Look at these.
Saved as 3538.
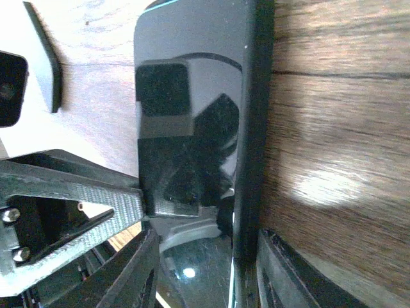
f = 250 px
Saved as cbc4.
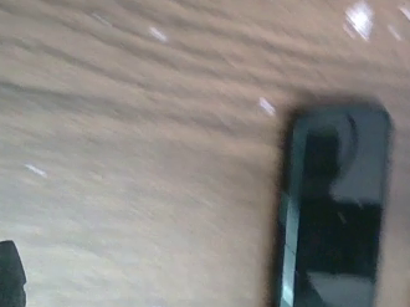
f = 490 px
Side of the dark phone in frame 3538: left.
